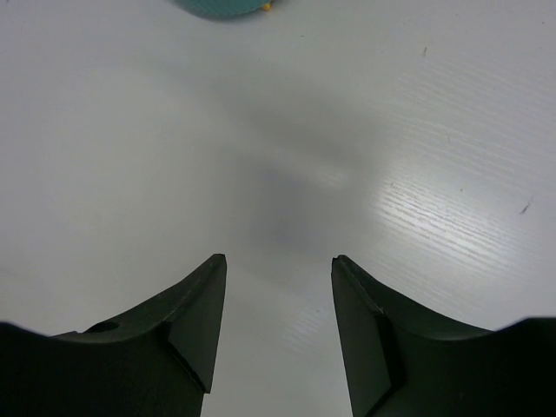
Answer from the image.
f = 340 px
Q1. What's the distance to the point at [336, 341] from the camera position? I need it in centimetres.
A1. Around 28.0 cm.

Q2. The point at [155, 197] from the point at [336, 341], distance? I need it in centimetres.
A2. Approximately 19.6 cm.

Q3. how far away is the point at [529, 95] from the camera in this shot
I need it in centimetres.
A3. Close to 23.3 cm.

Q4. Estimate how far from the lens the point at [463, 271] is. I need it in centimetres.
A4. 25.4 cm from the camera.

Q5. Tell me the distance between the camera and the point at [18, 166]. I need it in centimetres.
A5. About 32.3 cm.

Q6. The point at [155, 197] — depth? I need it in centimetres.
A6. 29.8 cm.

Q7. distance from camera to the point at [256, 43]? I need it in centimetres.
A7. 26.5 cm, roughly.

